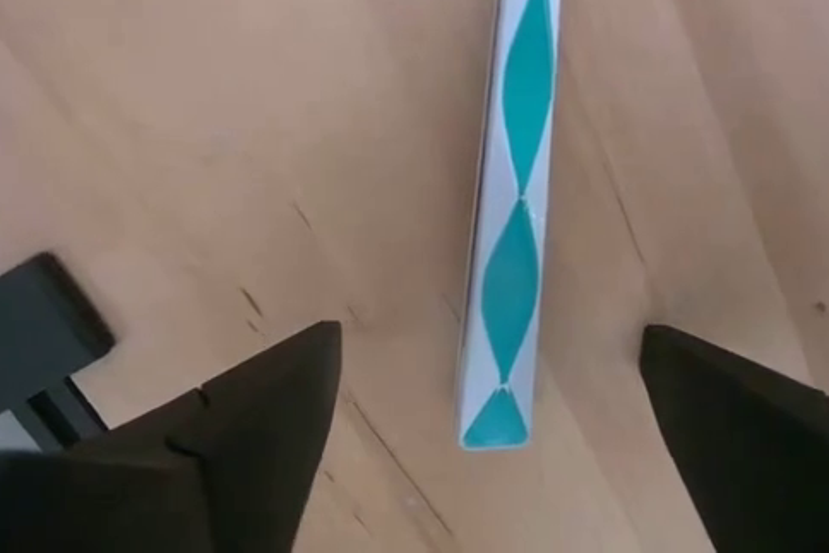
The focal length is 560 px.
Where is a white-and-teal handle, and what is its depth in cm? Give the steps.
Pixel: (512, 208)
Opposite edges: (480, 190), (547, 195)
Size in pixels = √((547 - 480)² + (195 - 190)²) = 67 px
Actual size ≈ 1.1 cm
Depth = focal length × actual size / size in pixels = 560 × 1.1 / 67 = 9.2 cm
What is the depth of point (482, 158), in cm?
9.6
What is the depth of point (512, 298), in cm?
9.6
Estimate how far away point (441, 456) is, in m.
0.122
